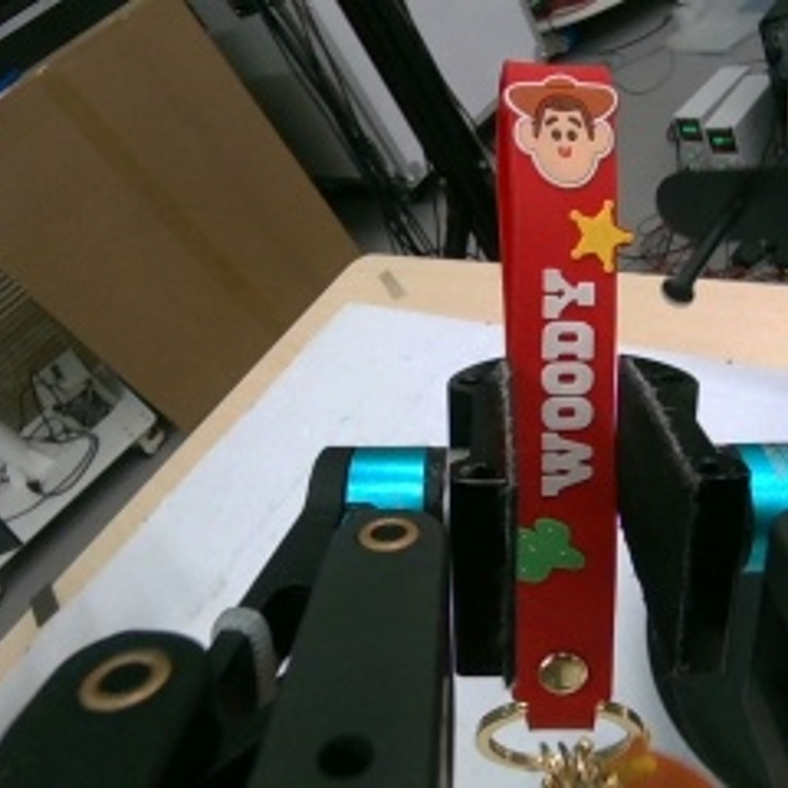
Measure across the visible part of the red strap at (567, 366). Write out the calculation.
True size ~ 9.6 cm
Endpoints: (559, 65), (578, 728)
Size in pixels = sqrt((578 - 559)**2 + (728 - 65)**2) = 663 px
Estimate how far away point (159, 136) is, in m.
1.663
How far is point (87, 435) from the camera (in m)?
2.016
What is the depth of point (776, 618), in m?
0.071
